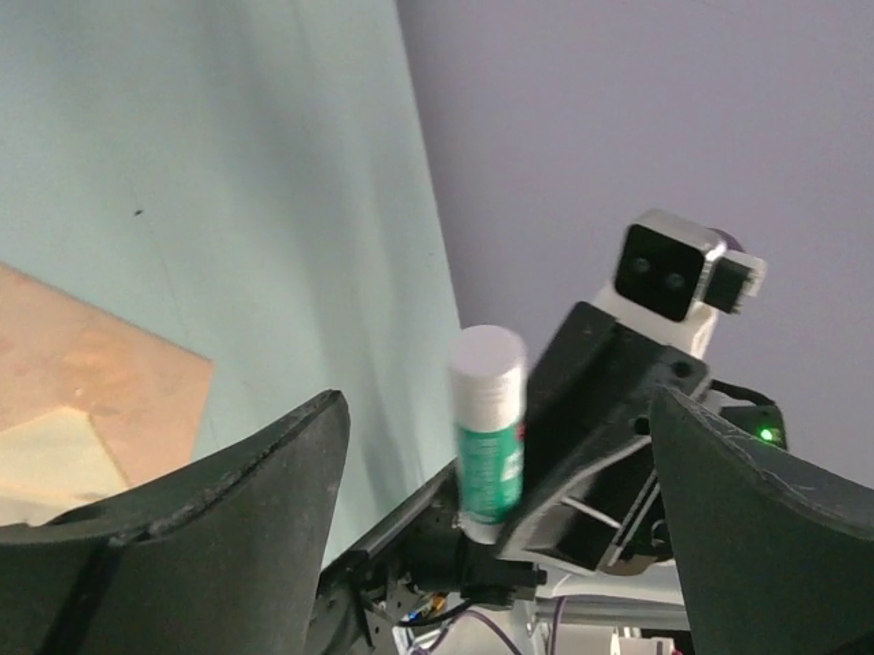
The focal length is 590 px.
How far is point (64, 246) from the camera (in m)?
0.342
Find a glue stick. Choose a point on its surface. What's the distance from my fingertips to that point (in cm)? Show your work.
Where the fingertips would meet: at (500, 403), depth ≈ 14.9 cm
Glue stick: at (488, 354), depth ≈ 14.9 cm
Ahead = object depth - fingertip depth = 14.9 - 14.9 = 0.0 cm
Right of the fingertips ≈ -0.3 cm
Down from the fingertips ≈ -1.3 cm
Distance = √(ahead² + right² + down²) = √(0.0² + (-0.3)² + (-1.3)²) = 1.3 cm
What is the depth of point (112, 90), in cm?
38.4
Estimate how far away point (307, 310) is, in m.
0.532
